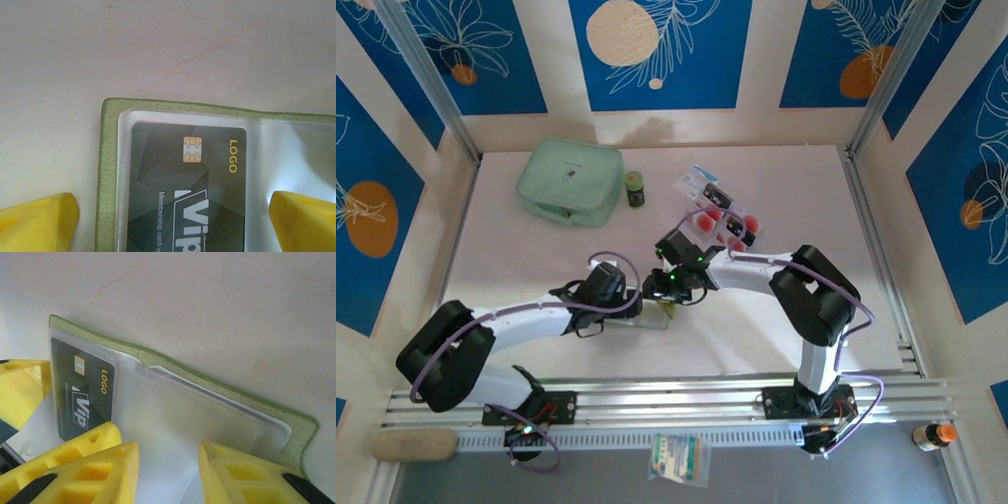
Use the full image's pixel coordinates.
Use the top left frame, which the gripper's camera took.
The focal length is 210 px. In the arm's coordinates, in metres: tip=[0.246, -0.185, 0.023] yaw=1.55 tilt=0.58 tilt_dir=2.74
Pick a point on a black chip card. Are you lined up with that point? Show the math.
Black chip card: at (189, 183)
Going straight down, the gripper lands at: (171, 202)
Gap right in the image: about 0.006 m
Gap up in the image: about 0.009 m
Image right, in the arm's axes = (cos(yaw), sin(yaw)) = (cos(1.55), sin(1.55)) = (0.021, 1.000)
Image up, in the arm's axes = (-sin(yaw), cos(yaw)) = (-1.000, 0.021)
Move = gap right * image right + gap up * image up = 0.006 * (0.021, 1.000) + 0.009 * (-1.000, 0.021) = (-0.009, 0.006) m
Goal = tip + move = (0.246, -0.185) + (-0.009, 0.006) = (0.237, -0.179) m
Length of the move = sqrt((-0.009)^2 + 0.006^2) = 0.011 m
Lined up (within 0.02 m)? 0.011 < 0.02, so yes
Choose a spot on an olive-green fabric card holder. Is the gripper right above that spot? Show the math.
Olive-green fabric card holder: at (107, 174)
Going straight down, the gripper lands at: (171, 202)
Gap right in the image: about -0.027 m
Gap up in the image: about 0.014 m
Image right, in the arm's axes = (cos(yaw), sin(yaw)) = (cos(1.55), sin(1.55)) = (0.021, 1.000)
Image up, in the arm's axes = (-sin(yaw), cos(yaw)) = (-1.000, 0.021)
Move = gap right * image right + gap up * image up = -0.027 * (0.021, 1.000) + 0.014 * (-1.000, 0.021) = (-0.015, -0.027) m
Goal = tip + move = (0.246, -0.185) + (-0.015, -0.027) = (0.231, -0.212) m
Length of the move = sqrt((-0.015)^2 + (-0.027)^2) = 0.031 m
Lined up (within 0.02 m)? 0.031 >= 0.02, so no
